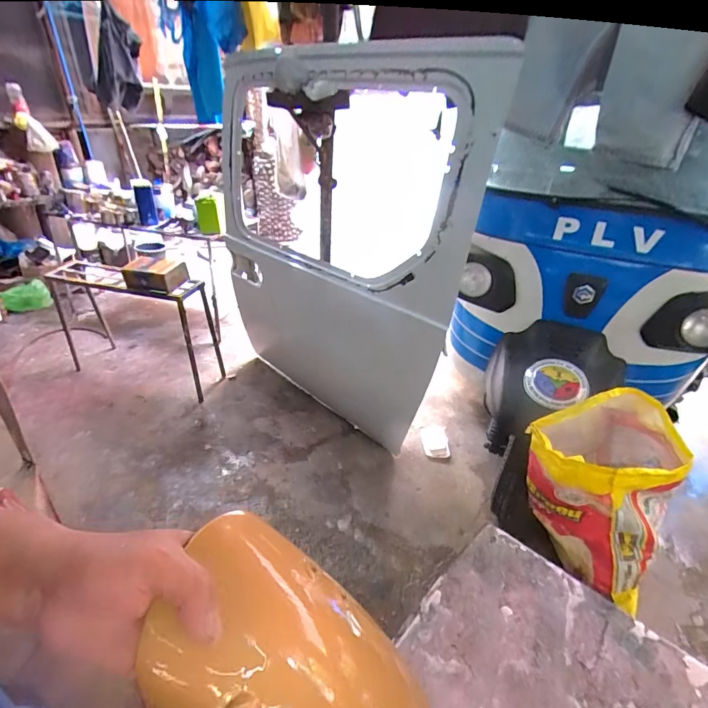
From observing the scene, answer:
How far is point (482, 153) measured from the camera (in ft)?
3.833

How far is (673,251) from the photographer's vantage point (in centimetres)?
128.1

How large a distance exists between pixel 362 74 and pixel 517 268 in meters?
0.932

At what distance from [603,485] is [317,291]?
48.15 inches

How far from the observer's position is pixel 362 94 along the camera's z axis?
1.447 m

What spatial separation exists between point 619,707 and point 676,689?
0.098 metres

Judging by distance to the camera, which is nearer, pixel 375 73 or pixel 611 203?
pixel 611 203

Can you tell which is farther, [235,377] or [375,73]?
[235,377]

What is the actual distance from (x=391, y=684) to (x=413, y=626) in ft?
0.809

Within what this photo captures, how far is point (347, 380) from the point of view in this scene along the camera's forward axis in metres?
1.917

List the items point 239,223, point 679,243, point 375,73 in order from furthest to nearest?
point 239,223 → point 375,73 → point 679,243

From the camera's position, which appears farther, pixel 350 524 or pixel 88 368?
pixel 88 368

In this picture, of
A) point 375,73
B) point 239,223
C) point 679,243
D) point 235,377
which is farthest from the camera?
point 235,377

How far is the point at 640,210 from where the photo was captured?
1.261 metres

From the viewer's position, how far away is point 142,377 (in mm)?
2092

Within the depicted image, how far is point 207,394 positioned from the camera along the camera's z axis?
212.4cm

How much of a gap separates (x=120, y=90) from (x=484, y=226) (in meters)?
1.937

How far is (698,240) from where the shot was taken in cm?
125.4

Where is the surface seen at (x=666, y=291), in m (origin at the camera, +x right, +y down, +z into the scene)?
(0.974, -0.194, 1.265)

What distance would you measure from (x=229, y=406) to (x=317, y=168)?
3.955 feet

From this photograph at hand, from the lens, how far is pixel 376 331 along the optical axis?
1628 mm

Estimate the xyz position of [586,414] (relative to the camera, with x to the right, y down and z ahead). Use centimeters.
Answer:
(68.9, 17.9, 120.7)

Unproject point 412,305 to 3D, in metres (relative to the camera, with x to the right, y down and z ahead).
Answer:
(0.205, -0.170, 1.435)
